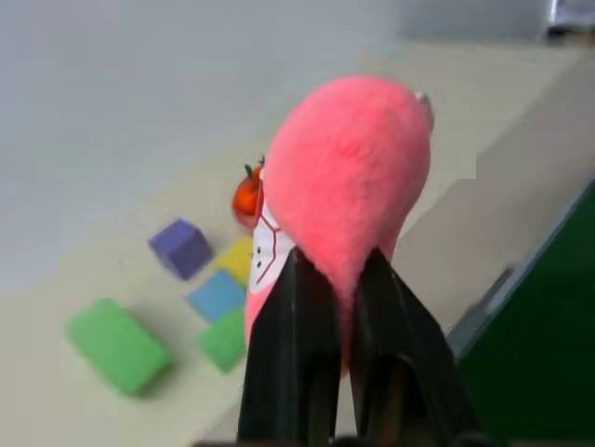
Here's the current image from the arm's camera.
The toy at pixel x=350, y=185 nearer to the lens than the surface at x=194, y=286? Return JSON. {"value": true}
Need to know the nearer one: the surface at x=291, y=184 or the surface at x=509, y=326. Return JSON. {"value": "surface at x=291, y=184"}
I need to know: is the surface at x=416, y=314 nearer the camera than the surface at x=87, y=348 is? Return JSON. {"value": true}
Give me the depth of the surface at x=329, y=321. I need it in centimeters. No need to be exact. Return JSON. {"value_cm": 6}
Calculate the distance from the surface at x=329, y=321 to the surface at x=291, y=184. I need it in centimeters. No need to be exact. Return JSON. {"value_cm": 3}
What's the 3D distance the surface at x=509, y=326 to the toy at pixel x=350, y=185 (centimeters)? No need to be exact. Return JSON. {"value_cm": 22}
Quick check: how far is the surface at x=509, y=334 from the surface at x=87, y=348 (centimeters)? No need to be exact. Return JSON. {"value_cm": 33}
